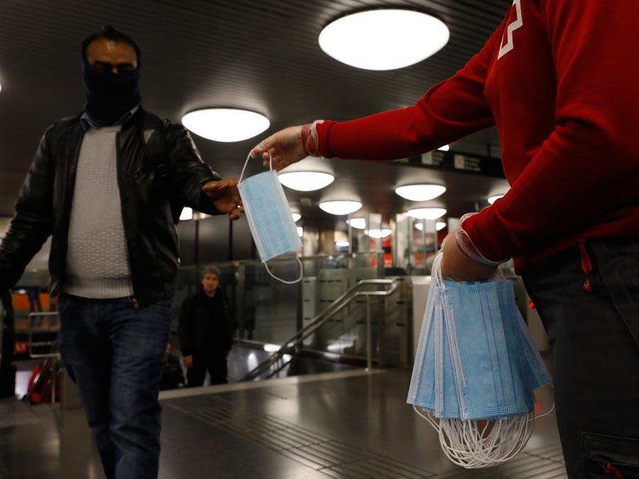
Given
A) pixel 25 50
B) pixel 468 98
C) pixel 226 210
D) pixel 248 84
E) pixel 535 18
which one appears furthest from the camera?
pixel 248 84

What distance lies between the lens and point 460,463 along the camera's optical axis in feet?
3.21

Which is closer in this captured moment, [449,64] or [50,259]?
[50,259]

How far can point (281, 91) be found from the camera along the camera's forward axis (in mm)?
7415

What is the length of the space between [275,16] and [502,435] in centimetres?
503

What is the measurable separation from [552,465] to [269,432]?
1.86 meters

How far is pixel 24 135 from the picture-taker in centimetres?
910

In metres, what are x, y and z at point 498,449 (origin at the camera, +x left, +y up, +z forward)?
(-0.29, -0.34, 0.95)

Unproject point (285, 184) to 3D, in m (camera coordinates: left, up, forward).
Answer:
(0.66, 1.08, 11.70)

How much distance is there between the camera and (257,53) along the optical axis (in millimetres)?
6223

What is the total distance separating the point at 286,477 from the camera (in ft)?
10.4

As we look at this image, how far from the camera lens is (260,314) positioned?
1346 cm

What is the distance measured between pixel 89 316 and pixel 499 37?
5.04ft

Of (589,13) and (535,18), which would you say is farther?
(535,18)

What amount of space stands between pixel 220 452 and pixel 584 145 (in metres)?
3.43

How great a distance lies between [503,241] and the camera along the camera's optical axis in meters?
0.80

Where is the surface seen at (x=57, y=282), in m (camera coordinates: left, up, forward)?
(0.88, -0.15, 2.00)

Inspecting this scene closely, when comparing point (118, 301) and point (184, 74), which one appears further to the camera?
point (184, 74)

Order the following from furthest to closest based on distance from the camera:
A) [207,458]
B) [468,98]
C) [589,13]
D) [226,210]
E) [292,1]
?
[292,1] > [207,458] > [226,210] > [468,98] > [589,13]

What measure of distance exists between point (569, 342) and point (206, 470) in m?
2.93

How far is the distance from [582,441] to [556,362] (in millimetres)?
105

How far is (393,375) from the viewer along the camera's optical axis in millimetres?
6818

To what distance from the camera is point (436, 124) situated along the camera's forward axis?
1190mm
